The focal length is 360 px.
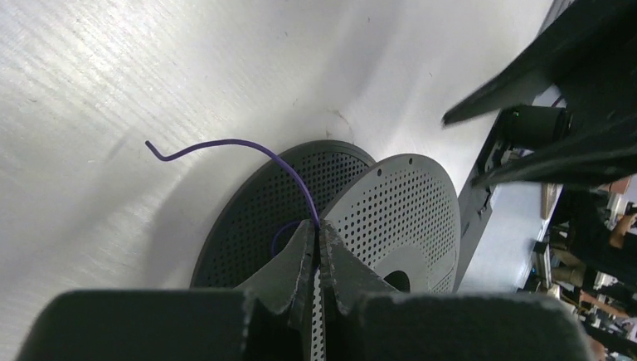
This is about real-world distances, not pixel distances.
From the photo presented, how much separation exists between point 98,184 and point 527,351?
176 mm

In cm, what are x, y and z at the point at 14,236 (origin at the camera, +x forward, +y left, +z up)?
(14.4, 12.2, -2.2)

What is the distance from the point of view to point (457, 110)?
220 mm

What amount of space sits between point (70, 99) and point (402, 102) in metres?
0.244

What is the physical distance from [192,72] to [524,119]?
1.568 ft

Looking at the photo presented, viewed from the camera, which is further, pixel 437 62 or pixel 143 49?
pixel 437 62

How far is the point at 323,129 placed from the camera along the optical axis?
253mm

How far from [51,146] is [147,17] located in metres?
0.069

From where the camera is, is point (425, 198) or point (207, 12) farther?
point (425, 198)

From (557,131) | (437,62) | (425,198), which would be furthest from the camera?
(557,131)

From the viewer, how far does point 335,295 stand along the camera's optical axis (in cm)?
7.3

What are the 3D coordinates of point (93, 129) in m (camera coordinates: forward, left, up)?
(0.155, 0.097, 0.022)

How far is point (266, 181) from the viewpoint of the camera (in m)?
0.222

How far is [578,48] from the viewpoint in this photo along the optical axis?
0.186 meters

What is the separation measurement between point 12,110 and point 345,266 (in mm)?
138

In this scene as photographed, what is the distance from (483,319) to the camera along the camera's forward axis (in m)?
0.031

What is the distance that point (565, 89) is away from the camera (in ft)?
0.717

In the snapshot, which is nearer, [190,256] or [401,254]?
[190,256]

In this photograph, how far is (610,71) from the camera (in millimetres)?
193

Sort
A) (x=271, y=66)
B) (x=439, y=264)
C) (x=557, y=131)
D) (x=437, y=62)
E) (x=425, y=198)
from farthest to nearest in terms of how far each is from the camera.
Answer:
(x=557, y=131) → (x=437, y=62) → (x=439, y=264) → (x=425, y=198) → (x=271, y=66)

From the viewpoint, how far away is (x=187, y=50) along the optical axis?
6.95 inches

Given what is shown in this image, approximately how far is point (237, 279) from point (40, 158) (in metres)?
0.121

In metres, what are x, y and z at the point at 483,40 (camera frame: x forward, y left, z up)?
(0.410, -0.188, 0.160)
